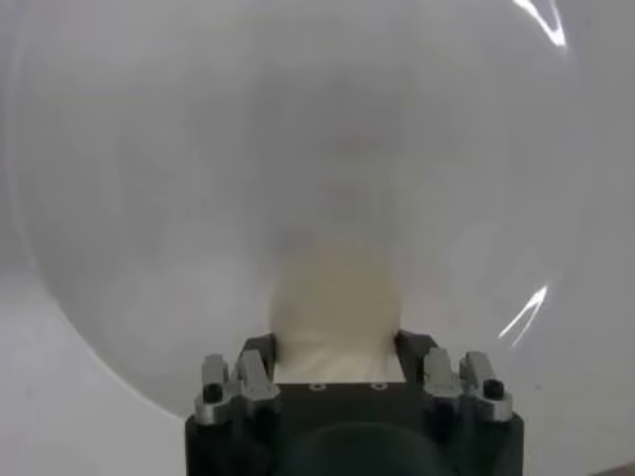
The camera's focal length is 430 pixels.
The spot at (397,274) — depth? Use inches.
Looks like 10.5 in.
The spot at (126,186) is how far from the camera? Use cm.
That's 22.2 cm.
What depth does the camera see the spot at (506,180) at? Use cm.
Depth: 27.2 cm.
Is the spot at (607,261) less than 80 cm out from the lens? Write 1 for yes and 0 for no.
1
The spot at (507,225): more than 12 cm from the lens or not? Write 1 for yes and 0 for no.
1
